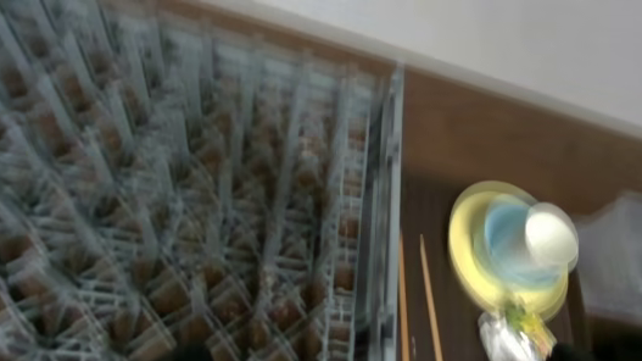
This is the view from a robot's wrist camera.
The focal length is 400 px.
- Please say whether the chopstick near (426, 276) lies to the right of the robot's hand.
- Yes
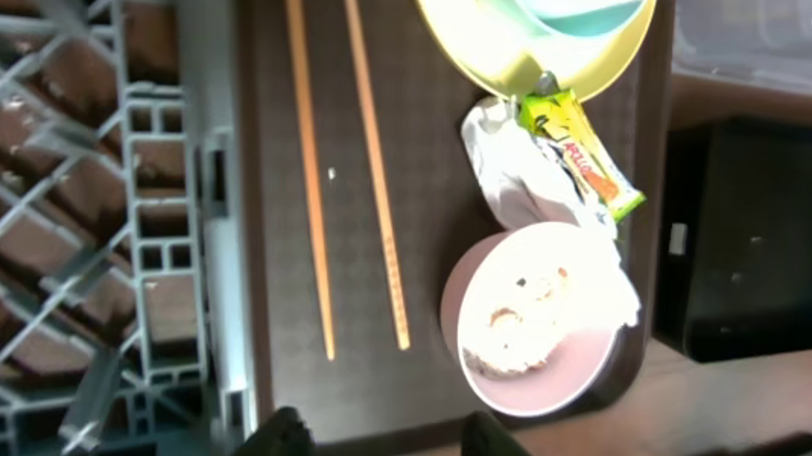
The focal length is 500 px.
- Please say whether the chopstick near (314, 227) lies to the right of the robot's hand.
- No
